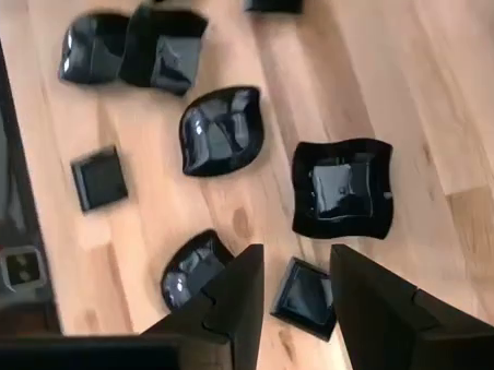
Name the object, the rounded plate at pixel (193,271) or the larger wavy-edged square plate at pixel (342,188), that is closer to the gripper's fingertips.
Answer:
The larger wavy-edged square plate.
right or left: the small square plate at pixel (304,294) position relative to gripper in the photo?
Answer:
Right.
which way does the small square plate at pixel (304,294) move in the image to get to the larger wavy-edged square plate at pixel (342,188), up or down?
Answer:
Up.
